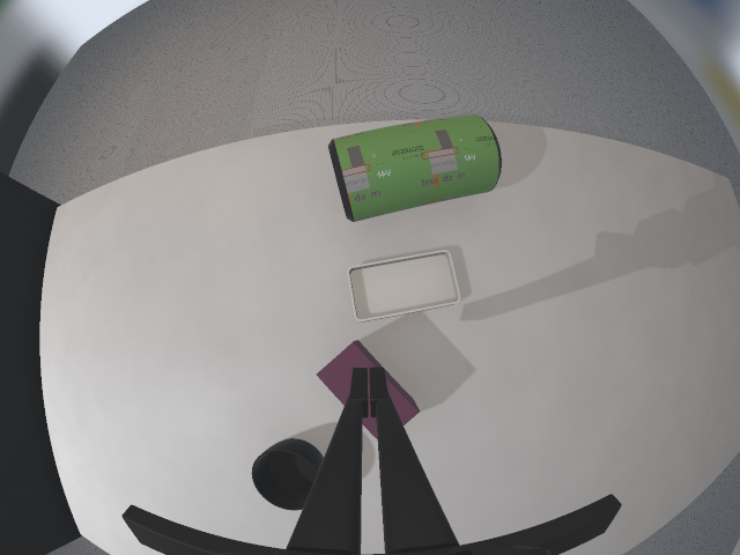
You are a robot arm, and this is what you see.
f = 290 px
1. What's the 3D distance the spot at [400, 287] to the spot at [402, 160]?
roughly 96 mm
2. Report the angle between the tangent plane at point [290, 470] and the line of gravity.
roughly 90°
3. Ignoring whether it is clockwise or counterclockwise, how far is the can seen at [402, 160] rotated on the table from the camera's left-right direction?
roughly 14°
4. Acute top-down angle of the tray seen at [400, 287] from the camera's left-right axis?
roughly 10°
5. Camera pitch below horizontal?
roughly 78°
